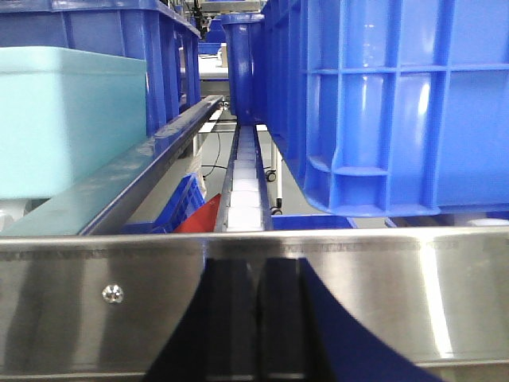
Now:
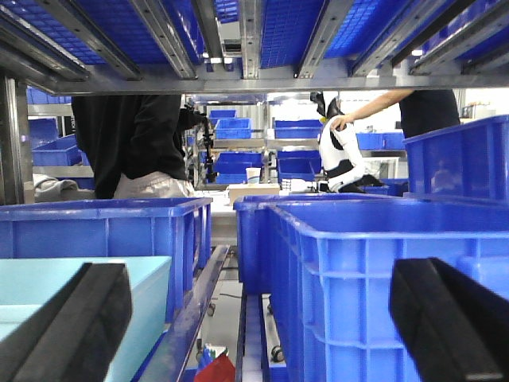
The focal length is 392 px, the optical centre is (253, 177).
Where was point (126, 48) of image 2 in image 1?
out of view
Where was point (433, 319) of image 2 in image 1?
on the gripper
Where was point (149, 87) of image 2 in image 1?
out of view
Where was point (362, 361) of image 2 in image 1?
[386, 95]
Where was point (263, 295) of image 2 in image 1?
[257, 124]
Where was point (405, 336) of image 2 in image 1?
on the gripper
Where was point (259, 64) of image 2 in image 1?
out of view
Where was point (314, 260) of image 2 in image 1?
out of view
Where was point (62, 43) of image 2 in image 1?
out of view
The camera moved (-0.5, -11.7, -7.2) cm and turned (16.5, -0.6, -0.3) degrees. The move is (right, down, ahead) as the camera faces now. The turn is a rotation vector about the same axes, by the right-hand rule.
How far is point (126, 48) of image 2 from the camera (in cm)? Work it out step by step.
Same point in image 1: out of view, so can't triangulate
Depth ~ 92.5 cm
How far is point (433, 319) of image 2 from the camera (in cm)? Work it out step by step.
Same point in image 1: it moves with the camera, so can't triangulate
Depth ~ 9.8 cm
